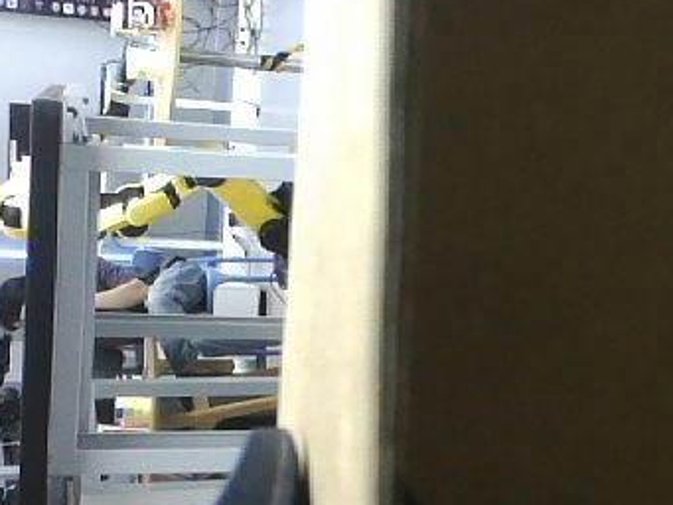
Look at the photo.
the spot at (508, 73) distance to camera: 88 millimeters
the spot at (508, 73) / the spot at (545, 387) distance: 28 millimeters
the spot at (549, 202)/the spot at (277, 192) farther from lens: the spot at (277, 192)
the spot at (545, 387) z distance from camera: 89 millimeters
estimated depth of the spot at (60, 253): 1648 millimeters
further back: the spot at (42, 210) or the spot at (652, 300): the spot at (42, 210)
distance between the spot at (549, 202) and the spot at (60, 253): 1634 millimeters
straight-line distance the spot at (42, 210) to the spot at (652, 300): 1619 millimeters
